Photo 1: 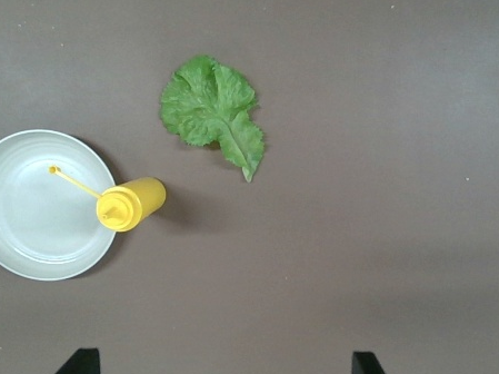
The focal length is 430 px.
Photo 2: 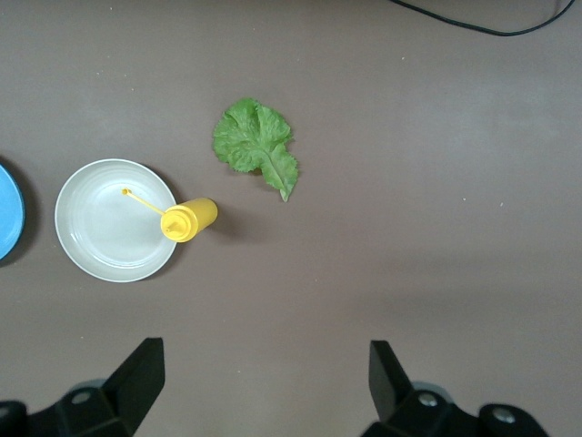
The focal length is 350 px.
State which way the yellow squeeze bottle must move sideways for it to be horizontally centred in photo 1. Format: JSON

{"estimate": "right"}

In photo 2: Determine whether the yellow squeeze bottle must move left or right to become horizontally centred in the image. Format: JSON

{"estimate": "right"}

